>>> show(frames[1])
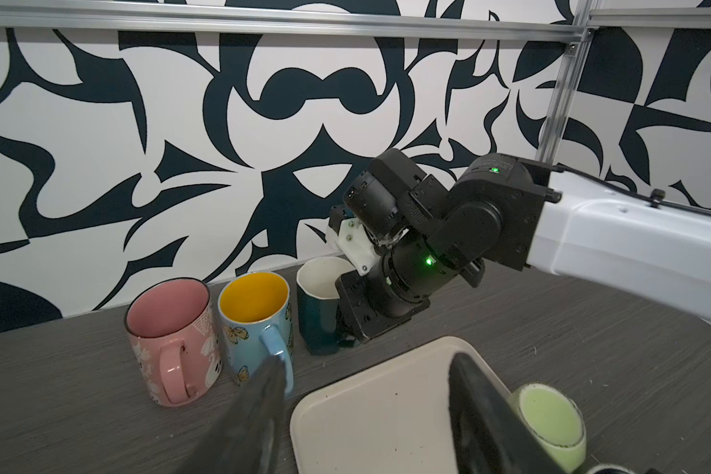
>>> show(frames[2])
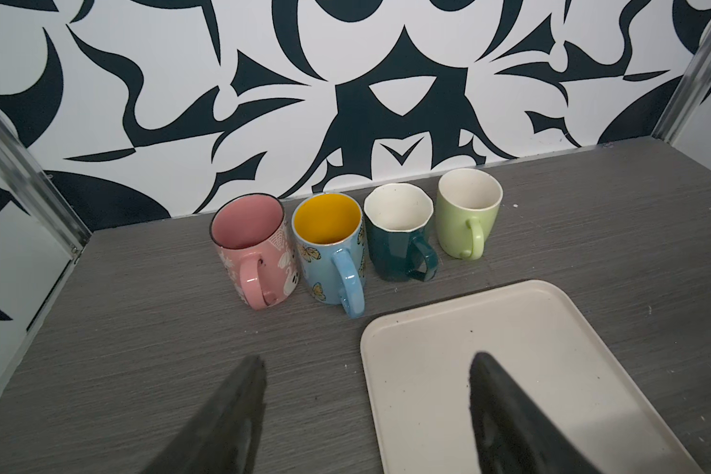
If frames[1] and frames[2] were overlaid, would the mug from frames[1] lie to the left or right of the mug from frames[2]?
left
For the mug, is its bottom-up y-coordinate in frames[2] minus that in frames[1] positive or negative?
positive
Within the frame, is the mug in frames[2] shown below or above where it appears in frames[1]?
above
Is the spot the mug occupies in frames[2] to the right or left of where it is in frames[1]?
right
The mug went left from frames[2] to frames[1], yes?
yes
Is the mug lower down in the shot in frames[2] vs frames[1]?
no
